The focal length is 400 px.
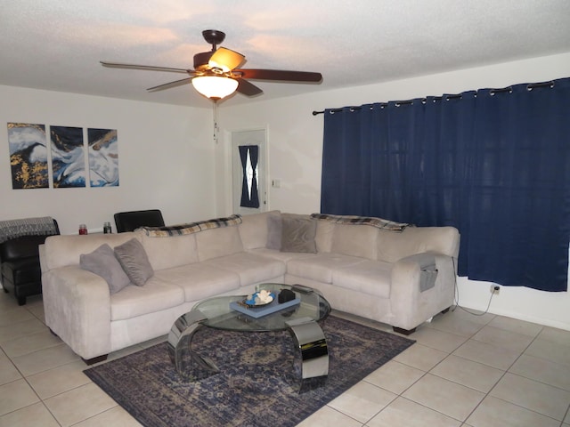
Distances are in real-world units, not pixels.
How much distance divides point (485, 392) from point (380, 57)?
2748 mm

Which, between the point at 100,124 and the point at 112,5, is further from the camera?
the point at 100,124

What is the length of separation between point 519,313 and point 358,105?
2827 mm

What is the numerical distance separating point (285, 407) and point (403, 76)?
3.46 meters

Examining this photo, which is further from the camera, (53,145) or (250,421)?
(53,145)

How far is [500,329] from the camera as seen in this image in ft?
11.8

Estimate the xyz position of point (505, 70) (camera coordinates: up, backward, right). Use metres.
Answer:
(1.33, -3.71, 2.06)

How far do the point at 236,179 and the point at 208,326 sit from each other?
161 inches

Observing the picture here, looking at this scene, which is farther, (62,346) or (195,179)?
(195,179)

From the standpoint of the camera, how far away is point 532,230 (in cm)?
359

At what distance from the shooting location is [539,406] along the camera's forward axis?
8.05 ft

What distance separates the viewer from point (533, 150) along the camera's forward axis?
355 centimetres

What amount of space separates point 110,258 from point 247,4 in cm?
223

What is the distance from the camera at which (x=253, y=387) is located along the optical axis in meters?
2.63

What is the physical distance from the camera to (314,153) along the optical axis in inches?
210

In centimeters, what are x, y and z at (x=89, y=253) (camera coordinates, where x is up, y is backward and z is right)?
(-33, -329, -162)

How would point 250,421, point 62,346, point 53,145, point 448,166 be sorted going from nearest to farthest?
point 250,421, point 62,346, point 448,166, point 53,145

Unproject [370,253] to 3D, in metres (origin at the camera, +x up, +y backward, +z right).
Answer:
(-0.42, -4.25, 0.91)

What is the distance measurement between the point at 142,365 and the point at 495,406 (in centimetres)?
240

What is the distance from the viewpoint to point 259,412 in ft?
7.78

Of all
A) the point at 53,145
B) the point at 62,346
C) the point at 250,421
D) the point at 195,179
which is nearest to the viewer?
the point at 250,421

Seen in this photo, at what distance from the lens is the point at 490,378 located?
2.77 m

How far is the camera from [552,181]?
346cm
